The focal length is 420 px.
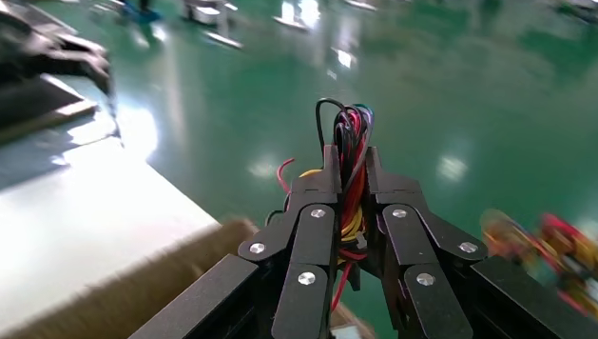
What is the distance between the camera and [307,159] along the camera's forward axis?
2.435 metres

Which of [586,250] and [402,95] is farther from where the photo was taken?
[402,95]

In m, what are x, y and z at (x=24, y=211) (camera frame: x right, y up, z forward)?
(-0.663, -0.101, 1.044)

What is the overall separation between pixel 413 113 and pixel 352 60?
1063 mm

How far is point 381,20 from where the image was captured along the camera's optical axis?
4.701m

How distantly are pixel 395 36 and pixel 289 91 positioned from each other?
1.712 m

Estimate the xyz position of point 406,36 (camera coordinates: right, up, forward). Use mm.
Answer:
(1129, 1392, 4235)

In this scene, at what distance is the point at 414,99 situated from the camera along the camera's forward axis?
3.079m

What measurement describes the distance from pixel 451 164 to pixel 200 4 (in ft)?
10.697

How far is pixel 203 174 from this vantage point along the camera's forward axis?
235.1 cm

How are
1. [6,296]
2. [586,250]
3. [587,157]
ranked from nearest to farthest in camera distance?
[586,250] < [6,296] < [587,157]

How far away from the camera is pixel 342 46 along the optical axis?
4.029 metres

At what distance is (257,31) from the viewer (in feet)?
14.530

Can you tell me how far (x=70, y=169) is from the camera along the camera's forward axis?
118.2 centimetres

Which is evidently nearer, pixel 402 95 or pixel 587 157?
pixel 587 157

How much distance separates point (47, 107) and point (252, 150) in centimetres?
106.1

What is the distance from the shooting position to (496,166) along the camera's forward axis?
238.7 centimetres

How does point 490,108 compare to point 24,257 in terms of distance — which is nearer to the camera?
point 24,257

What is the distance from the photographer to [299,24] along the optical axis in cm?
462.5

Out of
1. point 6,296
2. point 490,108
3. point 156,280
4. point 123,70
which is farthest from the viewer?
point 123,70

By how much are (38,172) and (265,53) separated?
254.4 cm

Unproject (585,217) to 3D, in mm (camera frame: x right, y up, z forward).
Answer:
(1454, -244, 2015)

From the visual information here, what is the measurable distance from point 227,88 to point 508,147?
2.076m
